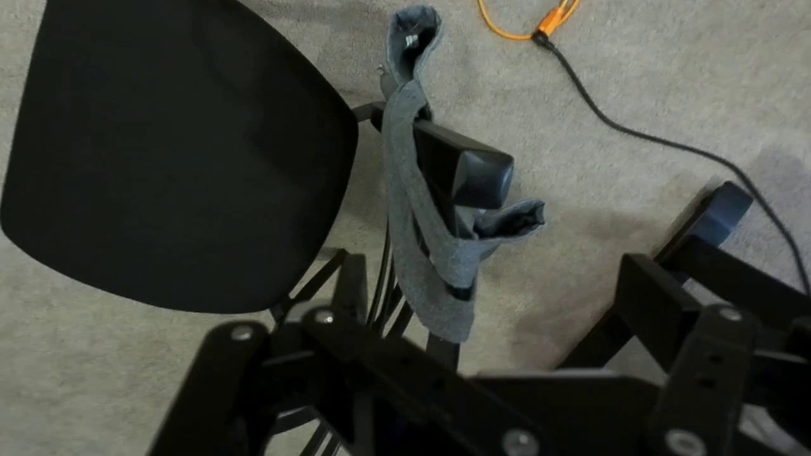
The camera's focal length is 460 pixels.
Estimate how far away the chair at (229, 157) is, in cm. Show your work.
Physical size ≈ 43.9 cm
Edges: (15, 134), (349, 170)
Size in the image = √((349 - 15)² + (170 - 134)²) = 336 px
Depth = focal length · physical size / size in the image = 460 · 43.9 / 336 = 60.1 cm
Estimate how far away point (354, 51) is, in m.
1.018
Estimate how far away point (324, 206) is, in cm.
66.1
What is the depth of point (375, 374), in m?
0.088
